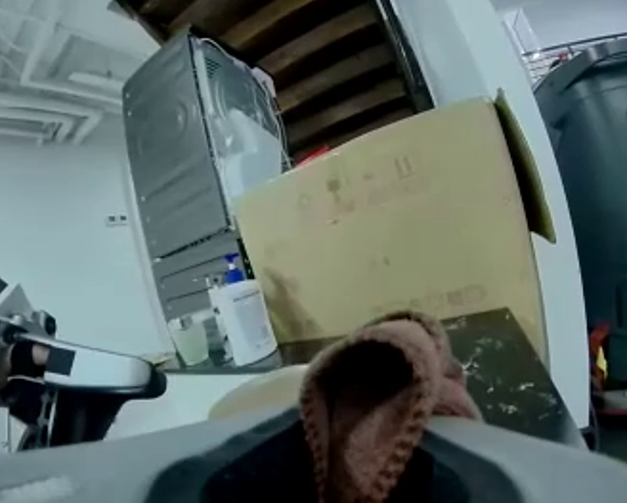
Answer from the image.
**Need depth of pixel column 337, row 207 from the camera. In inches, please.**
19.8in

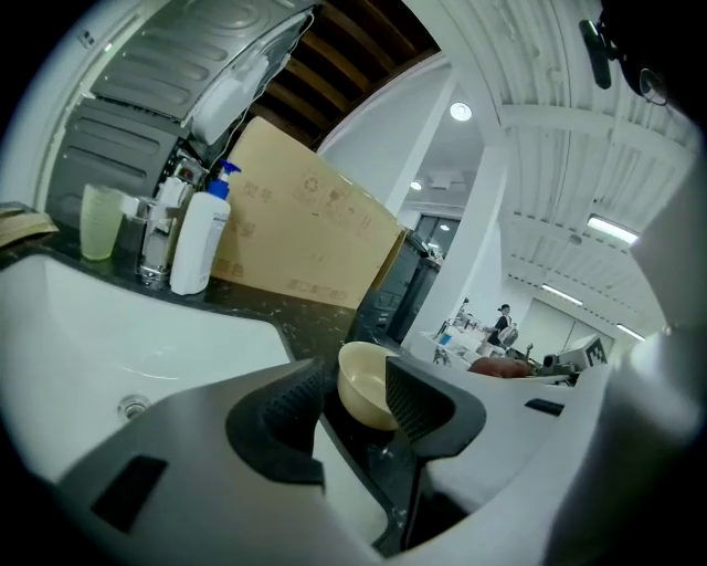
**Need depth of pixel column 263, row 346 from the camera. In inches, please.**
8.0in

